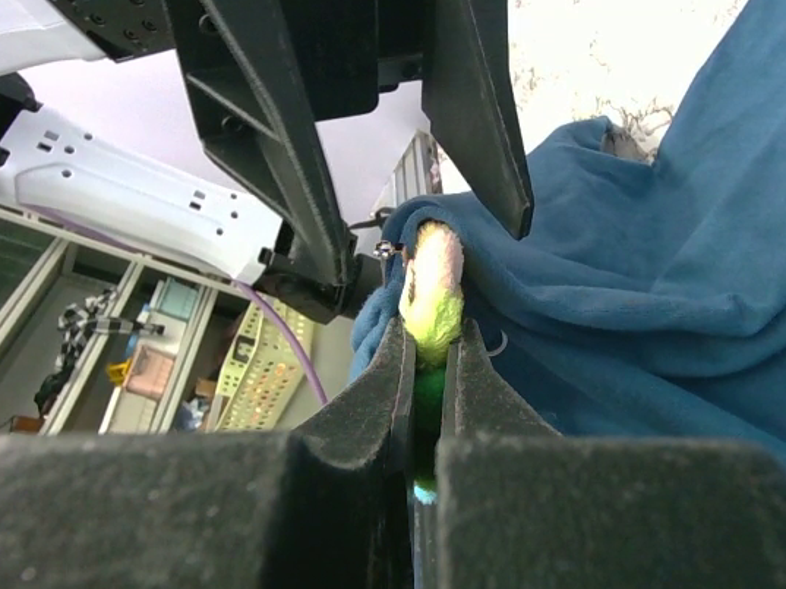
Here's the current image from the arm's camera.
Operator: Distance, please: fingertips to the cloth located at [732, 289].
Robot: 12.7 cm
